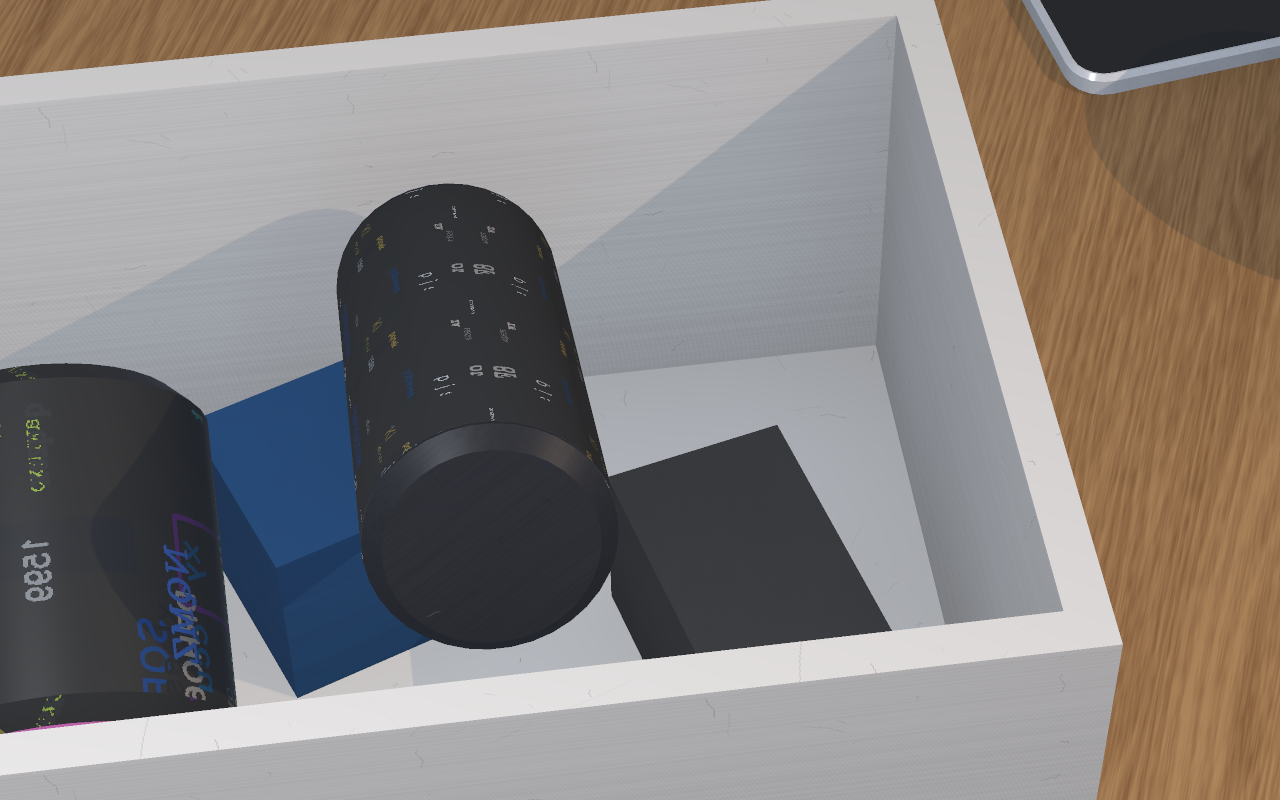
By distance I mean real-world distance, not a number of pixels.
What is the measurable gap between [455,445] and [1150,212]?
30.7 cm

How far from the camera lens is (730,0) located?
93.1cm

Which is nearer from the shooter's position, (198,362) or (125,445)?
(125,445)

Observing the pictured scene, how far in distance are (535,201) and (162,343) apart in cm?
10.4

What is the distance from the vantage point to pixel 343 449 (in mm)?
746

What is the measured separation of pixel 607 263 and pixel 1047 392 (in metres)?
0.17

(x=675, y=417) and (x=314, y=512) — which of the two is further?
(x=675, y=417)

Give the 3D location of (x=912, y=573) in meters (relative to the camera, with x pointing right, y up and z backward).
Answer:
(0.068, -0.043, -0.784)

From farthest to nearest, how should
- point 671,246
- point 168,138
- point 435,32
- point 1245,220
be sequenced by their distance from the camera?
point 435,32, point 1245,220, point 671,246, point 168,138

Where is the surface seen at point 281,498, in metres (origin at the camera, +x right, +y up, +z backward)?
(-0.084, -0.023, -0.736)

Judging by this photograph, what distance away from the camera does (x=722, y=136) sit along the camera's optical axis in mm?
769

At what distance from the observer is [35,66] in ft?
3.00

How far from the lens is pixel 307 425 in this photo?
0.75 m

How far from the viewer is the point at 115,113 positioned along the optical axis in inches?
29.02

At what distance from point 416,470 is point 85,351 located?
0.638 ft

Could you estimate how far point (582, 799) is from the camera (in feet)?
2.10

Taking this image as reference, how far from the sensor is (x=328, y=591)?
738 millimetres
